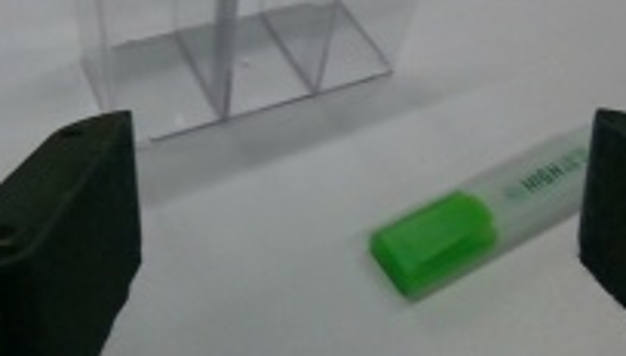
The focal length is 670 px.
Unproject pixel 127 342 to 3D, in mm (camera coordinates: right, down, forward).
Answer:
(-56, 49, 208)

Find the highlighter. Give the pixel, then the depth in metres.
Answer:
(480, 210), 0.240 metres

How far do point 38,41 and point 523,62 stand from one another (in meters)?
0.221

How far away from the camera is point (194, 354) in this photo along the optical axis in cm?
20.8

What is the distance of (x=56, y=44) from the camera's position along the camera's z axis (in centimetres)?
27.9

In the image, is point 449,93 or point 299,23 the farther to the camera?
point 449,93

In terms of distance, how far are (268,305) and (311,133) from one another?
7.7cm

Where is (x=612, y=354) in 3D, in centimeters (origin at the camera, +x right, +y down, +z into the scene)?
(10.0, 5.8, 22.9)

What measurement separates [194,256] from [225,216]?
1.9 cm

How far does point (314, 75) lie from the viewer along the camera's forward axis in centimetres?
27.6

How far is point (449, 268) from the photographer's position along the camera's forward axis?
232 millimetres

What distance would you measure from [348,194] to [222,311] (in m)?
0.066

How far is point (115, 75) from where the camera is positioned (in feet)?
0.746

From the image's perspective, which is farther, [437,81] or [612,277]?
[437,81]

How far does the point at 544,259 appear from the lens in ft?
0.815

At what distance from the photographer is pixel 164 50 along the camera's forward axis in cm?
22.5

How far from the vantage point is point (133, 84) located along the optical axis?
9.18 inches
